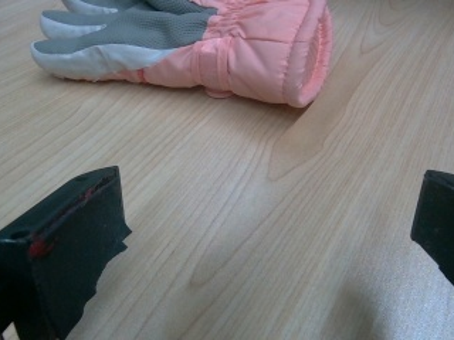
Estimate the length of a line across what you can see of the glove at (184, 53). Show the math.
True span ~ 19.0 cm
Edges: (33, 53), (329, 53)
Apparent span = 329 - 33 = 296 px
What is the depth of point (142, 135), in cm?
17.2
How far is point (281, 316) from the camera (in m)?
0.108
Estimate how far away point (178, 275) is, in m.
0.119
